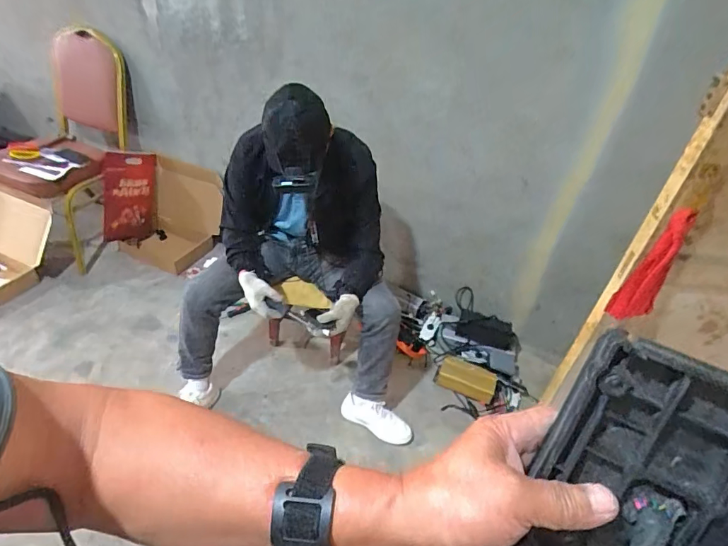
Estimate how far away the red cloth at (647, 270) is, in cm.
106.3
